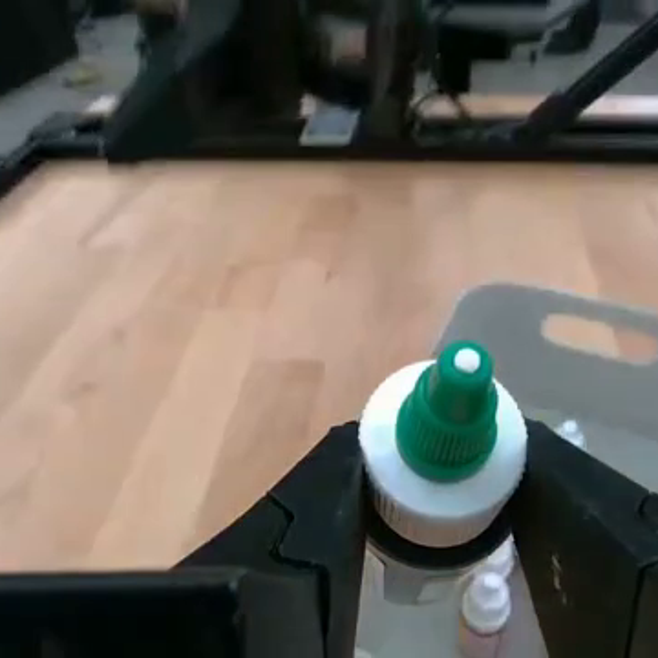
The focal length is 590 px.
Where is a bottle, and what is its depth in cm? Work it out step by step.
Position in the image: (487, 594)
Edge pixels: (460, 613), (509, 617)
Size in pixels = sqrt((509 - 460)**2 + (617 - 613)**2) = 49 px
Real size ~ 1.8 cm
Distance from the camera = focal length * real size / size in pixels = 590 * 1.8 / 49 = 21.7 cm
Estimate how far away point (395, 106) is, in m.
0.571
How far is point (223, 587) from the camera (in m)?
0.035
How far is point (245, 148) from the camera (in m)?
0.595
